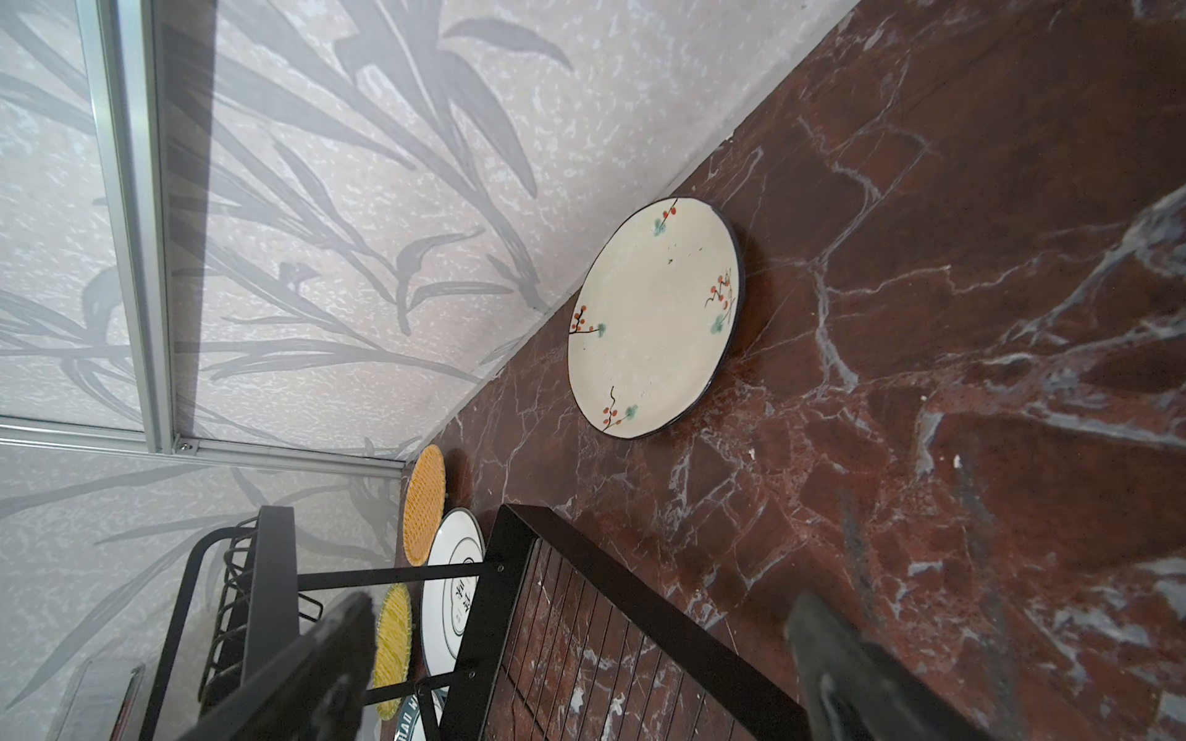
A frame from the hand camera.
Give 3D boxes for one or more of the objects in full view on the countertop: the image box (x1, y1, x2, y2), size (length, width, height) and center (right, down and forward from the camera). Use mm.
white floral plate: [568, 198, 743, 438], [188, 180, 17], [49, -42, 374] mm

